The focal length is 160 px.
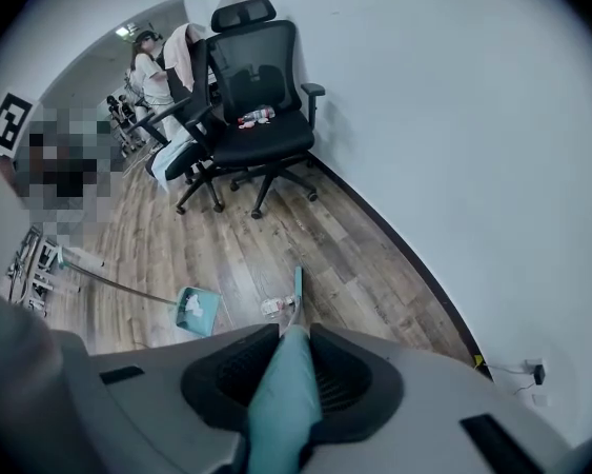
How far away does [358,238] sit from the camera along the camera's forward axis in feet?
2.886

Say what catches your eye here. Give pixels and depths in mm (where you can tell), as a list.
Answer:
- teal broom handle (277,411)
- teal dustpan (194,308): 757 mm

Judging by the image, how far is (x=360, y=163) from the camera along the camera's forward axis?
806mm

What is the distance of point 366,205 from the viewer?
0.922 meters

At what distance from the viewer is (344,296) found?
73.1 centimetres

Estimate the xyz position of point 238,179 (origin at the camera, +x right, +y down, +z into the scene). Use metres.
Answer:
(-0.436, -0.436, 1.139)

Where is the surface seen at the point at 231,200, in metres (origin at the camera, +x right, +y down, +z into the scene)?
(-0.484, -0.278, 1.149)

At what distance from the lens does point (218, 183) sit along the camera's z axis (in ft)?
4.201

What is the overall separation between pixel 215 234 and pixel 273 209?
1.422 ft

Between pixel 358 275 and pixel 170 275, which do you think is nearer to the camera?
pixel 358 275

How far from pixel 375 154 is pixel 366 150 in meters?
0.063

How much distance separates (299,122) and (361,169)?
420 millimetres

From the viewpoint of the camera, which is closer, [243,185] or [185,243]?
[185,243]

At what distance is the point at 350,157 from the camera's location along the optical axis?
843 millimetres

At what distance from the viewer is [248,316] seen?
0.727m

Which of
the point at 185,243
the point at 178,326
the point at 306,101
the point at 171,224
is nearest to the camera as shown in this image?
the point at 178,326

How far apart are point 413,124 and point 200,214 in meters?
1.371

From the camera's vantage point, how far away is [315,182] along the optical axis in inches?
44.98
